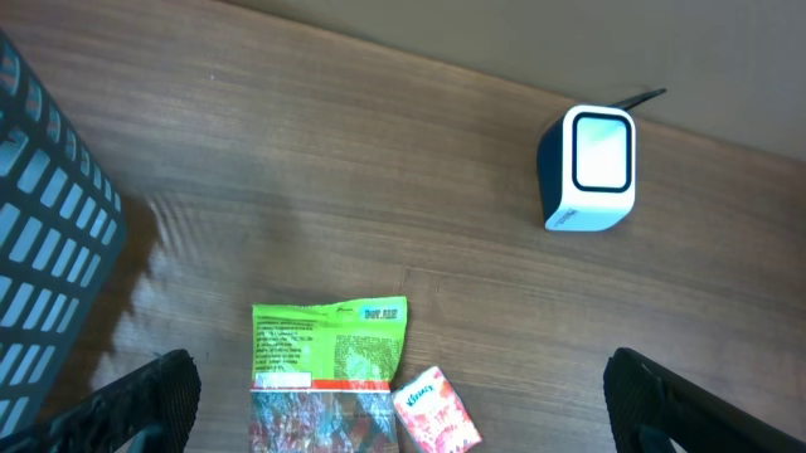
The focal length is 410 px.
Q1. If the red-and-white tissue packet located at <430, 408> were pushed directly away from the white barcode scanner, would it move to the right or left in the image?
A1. left

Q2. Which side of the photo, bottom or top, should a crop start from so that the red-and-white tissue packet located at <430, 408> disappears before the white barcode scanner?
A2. bottom

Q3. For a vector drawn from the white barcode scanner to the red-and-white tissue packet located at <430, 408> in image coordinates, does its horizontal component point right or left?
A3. left

